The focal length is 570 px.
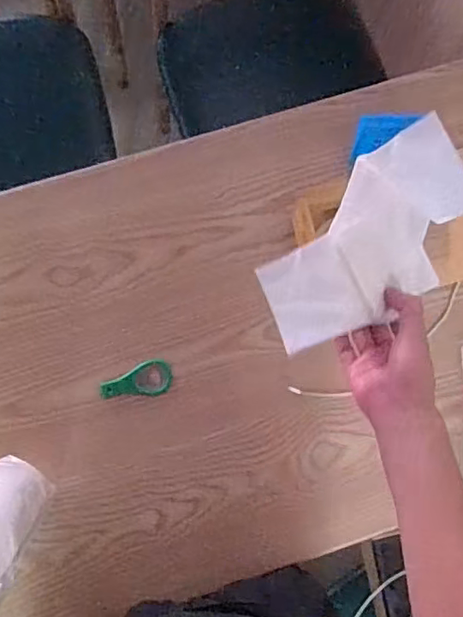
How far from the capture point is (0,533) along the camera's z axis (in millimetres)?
390

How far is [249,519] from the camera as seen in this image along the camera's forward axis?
27.20 inches

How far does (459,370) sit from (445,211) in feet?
0.96

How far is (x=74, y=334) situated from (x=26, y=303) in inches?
2.67

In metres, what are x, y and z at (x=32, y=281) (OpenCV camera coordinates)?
(-0.245, -0.032, 0.703)

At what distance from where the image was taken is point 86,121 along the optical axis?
1.08 metres

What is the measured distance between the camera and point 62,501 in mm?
654

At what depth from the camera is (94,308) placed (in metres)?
0.71

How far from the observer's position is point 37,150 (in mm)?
1072

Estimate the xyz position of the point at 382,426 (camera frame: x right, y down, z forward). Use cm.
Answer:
(13.5, 10.7, 50.6)

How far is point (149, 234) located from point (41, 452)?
300mm

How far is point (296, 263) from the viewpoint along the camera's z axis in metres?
0.52

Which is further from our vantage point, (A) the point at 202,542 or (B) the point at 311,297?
(A) the point at 202,542

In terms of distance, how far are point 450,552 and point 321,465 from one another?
0.944ft

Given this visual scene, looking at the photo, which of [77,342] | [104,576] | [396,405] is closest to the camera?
[396,405]

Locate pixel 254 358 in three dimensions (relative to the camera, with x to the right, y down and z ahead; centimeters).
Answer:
(2.8, 6.4, 71.0)

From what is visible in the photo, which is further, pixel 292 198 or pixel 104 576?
pixel 292 198

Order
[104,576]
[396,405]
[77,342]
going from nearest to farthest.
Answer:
1. [396,405]
2. [104,576]
3. [77,342]

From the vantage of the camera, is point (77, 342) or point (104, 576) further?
point (77, 342)

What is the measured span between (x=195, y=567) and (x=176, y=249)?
1.306 feet

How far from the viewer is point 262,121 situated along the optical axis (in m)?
0.73

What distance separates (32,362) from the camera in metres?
0.68
